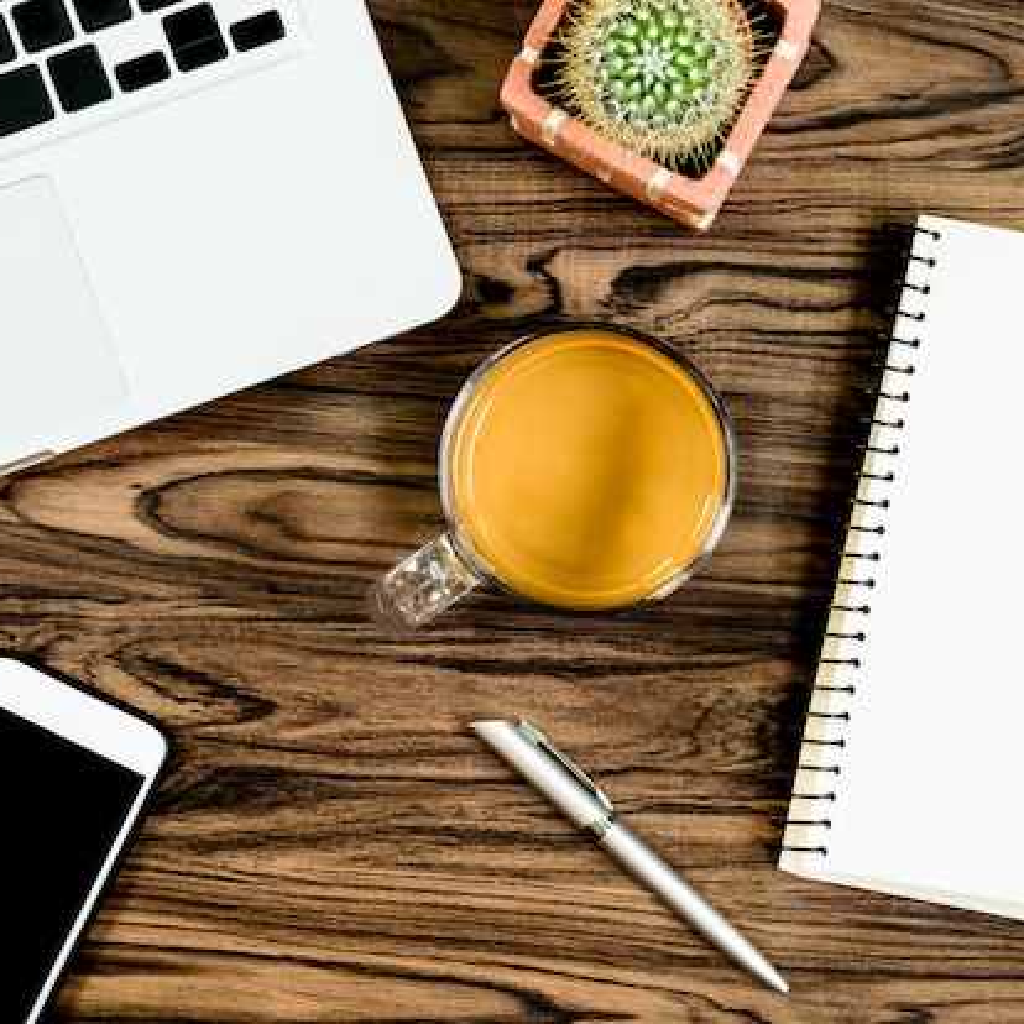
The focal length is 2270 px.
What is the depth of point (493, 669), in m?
0.719
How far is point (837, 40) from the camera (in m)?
0.722
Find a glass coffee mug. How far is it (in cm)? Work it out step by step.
Pixel: (572, 478)
Edges: (369, 609), (711, 389)
Size in pixels = √((711 - 369)² + (609 - 389)²) = 407 px
Physical size ≈ 12.6 cm
Depth = focal length · physical size / size in pixels = 2270 · 12.6 / 407 = 70.3 cm
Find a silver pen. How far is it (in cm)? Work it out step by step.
Pixel: (619, 837)
Edges: (490, 721), (790, 990)
Size in pixels = √((790 - 490)² + (990 - 721)²) = 403 px
Physical size ≈ 12.6 cm
Depth = focal length · physical size / size in pixels = 2270 · 12.6 / 403 = 71.0 cm
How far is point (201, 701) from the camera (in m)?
0.719
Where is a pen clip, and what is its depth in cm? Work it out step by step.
Pixel: (565, 763)
Edges: (518, 723), (612, 810)
Size in pixels = √((612 - 518)² + (810 - 723)²) = 128 px
Physical size ≈ 4.0 cm
Depth = focal length · physical size / size in pixels = 2270 · 4.0 / 128 = 70.9 cm
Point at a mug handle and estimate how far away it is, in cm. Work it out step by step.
Pixel: (421, 587)
Edges: (374, 619), (461, 557)
Size in pixels = √((461 - 374)² + (619 - 557)²) = 107 px
Physical size ≈ 3.3 cm
Depth = focal length · physical size / size in pixels = 2270 · 3.3 / 107 = 70.0 cm
